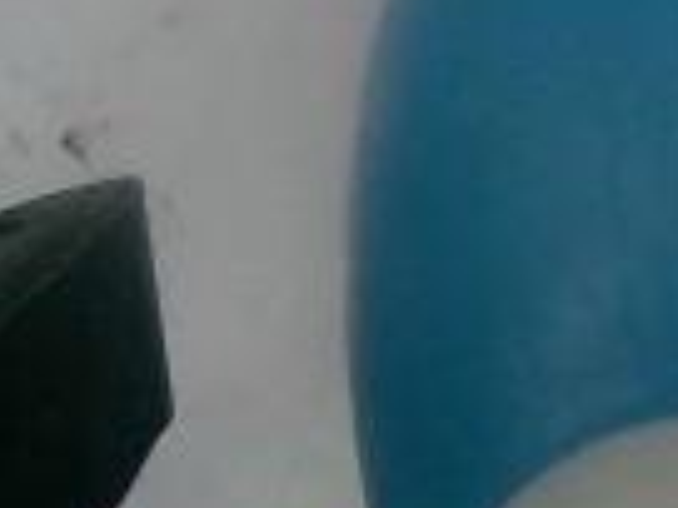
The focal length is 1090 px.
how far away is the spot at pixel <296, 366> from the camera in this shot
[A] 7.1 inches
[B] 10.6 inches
B
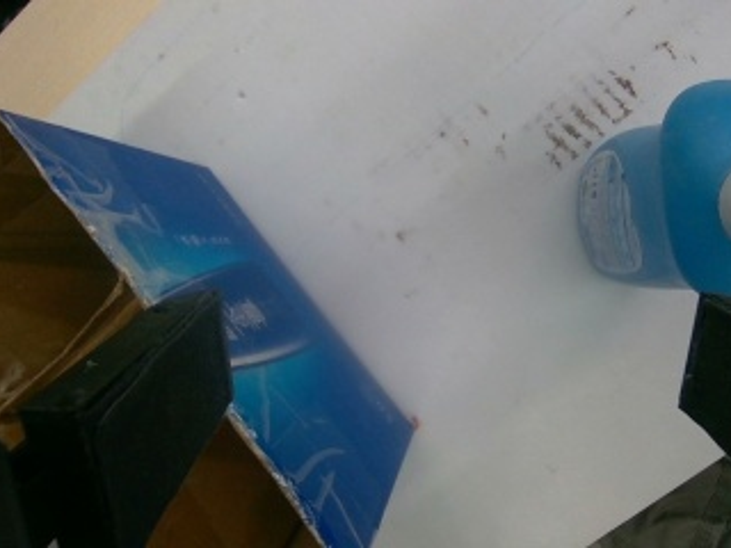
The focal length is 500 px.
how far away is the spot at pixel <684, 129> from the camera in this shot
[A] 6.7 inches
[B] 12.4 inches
A
